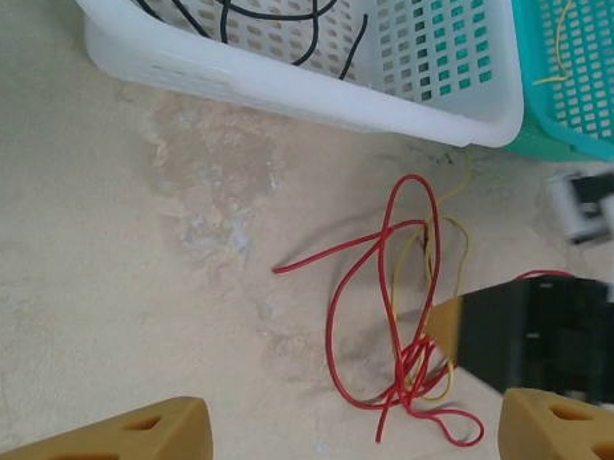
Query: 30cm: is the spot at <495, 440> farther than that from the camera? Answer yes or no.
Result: Yes
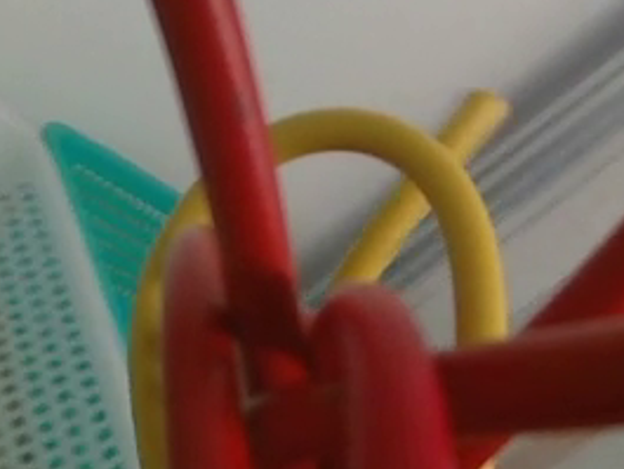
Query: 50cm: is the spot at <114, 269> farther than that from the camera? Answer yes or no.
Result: Yes
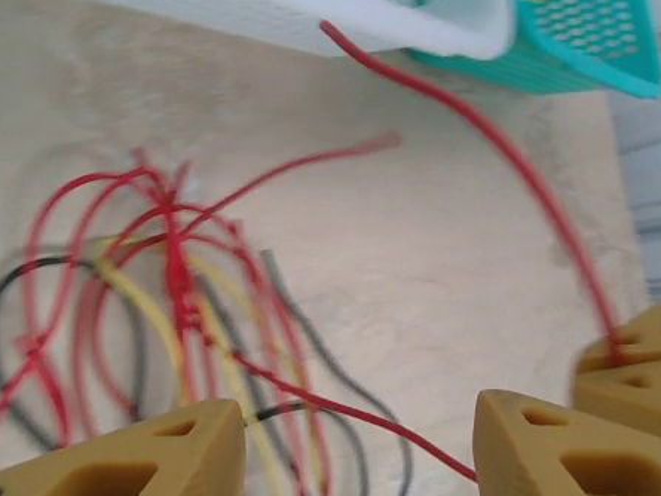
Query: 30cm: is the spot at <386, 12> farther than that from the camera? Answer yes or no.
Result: No
